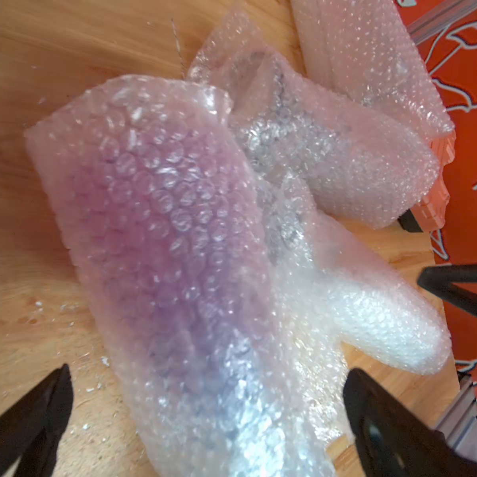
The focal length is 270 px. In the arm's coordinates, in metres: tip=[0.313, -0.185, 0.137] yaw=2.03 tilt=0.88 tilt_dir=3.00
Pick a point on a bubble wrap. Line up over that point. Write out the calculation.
Bubble wrap: pixel (138, 158)
Spot straight below the gripper: (173, 364)
Error right in the image ≈ -0.023 m
Error up in the image ≈ 0.084 m
Image right, in the arm's axes = (cos(yaw), sin(yaw)) = (cos(2.03), sin(2.03)) = (-0.443, 0.896)
Image up, in the arm's axes = (-sin(yaw), cos(yaw)) = (-0.896, -0.443)
Move = error right × image right + error up × image up = -0.023 × (-0.443, 0.896) + 0.084 × (-0.896, -0.443) = (-0.065, -0.058) m
Goal = tip + move = (0.313, -0.185) + (-0.065, -0.058) = (0.248, -0.243) m
Distance to move = √((-0.065)² + (-0.058)²) = 0.087 m
Lined up before moving (within 0.02 m)? 0.087 ≥ 0.02, so no
